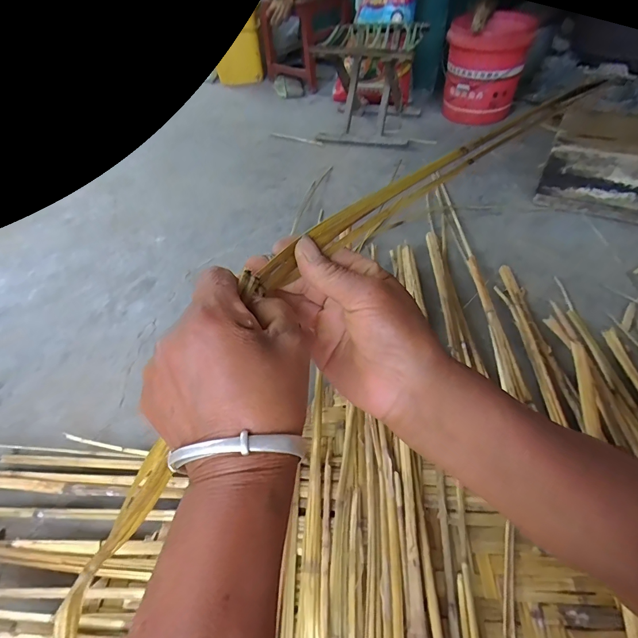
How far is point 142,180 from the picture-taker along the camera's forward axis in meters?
1.332

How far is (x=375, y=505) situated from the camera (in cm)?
48.1

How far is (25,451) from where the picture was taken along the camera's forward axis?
23.73 inches

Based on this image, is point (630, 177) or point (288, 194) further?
point (288, 194)

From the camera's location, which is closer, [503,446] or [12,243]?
[503,446]

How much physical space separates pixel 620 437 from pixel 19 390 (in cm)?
98.7

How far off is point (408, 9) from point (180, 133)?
0.933m

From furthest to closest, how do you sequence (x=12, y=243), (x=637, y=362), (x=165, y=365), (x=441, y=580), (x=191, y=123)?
(x=191, y=123), (x=12, y=243), (x=637, y=362), (x=441, y=580), (x=165, y=365)

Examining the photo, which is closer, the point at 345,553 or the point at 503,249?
the point at 345,553

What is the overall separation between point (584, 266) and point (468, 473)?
84.6cm

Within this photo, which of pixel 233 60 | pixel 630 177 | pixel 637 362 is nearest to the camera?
pixel 637 362

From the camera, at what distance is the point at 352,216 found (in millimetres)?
261

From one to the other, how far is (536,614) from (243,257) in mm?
783

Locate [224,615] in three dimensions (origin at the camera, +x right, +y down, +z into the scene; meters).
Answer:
(-0.032, 0.100, 0.129)

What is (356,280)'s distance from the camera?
22.7 cm

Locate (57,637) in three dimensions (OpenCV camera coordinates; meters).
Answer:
(-0.204, 0.248, 0.300)

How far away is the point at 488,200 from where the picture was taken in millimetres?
1044

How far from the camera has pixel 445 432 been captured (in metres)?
0.222

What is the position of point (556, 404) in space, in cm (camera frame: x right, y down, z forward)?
(35.8, 13.0, 58.0)

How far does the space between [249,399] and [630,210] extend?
1.103 meters

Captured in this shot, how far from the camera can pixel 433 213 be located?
1027mm

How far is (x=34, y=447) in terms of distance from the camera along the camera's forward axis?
60.5 centimetres

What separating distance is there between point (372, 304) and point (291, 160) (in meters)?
1.180
